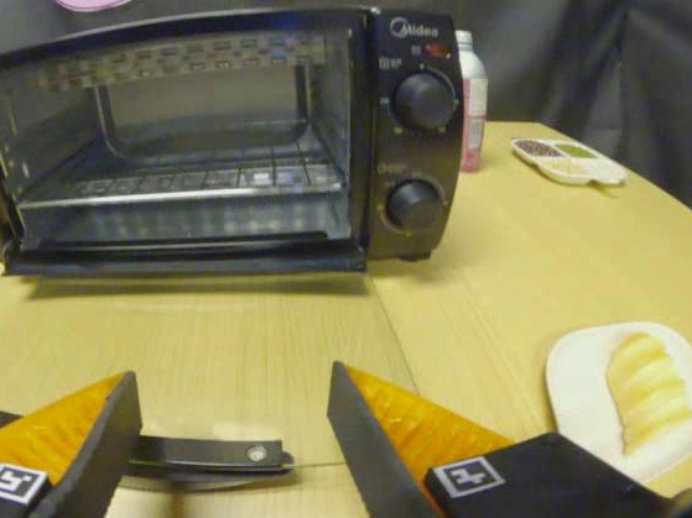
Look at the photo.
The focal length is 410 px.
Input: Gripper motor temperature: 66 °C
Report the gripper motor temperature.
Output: 66 °C
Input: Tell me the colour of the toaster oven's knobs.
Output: The knobs are black.
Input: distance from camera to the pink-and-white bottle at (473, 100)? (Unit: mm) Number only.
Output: 459
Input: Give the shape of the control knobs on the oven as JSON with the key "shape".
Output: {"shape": "round"}
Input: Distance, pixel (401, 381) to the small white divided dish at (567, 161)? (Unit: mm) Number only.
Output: 487
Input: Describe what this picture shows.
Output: A gripper with orange-lined fingers reaches over a light wooden table that holds a toaster oven, a plate with a yellowish bread-like item, a divided dish and a bottle.
